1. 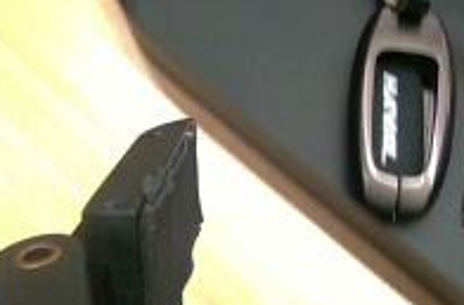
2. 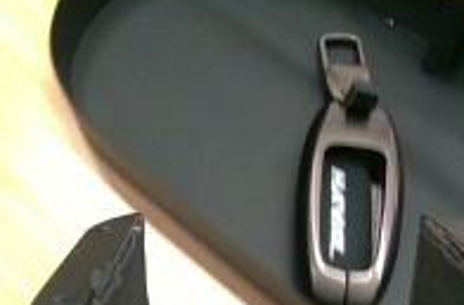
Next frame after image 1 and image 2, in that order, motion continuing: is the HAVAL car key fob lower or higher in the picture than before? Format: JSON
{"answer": "lower"}

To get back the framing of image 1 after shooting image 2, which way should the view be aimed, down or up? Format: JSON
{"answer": "down"}

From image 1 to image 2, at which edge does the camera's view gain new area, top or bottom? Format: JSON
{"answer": "top"}

